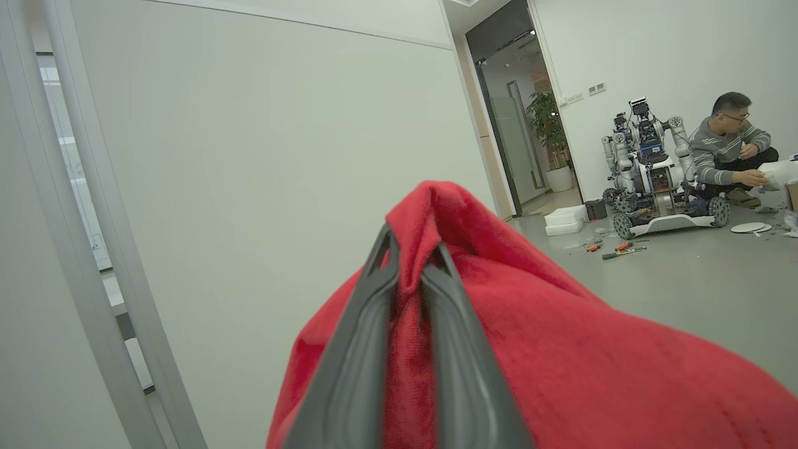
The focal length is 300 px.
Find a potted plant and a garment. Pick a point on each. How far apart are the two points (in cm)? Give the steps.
Potted plant: at (541, 110), depth: about 437.8 cm
Garment: at (713, 147), depth: about 196.5 cm
Gap across the image: about 106.9 cm
Depth gap = 437.8 - 196.5 = 241.3 cm
Distance = sqrt(gap across the image^2 + depth gap^2) = sqrt(106.9^2 + 241.3^2) = 263.9 cm
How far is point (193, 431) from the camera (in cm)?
44.6
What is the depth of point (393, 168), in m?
0.78
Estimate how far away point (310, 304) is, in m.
0.59
